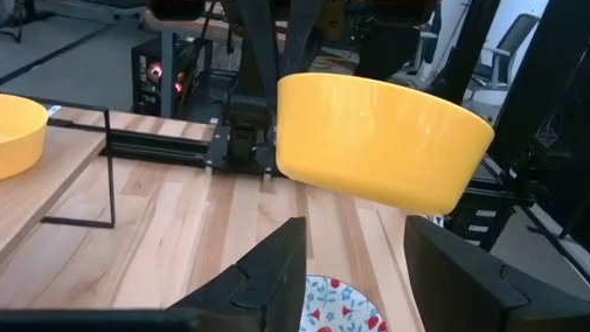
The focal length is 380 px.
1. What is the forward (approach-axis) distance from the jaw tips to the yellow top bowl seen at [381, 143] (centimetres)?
3.9 centimetres
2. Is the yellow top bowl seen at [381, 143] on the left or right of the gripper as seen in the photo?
Right
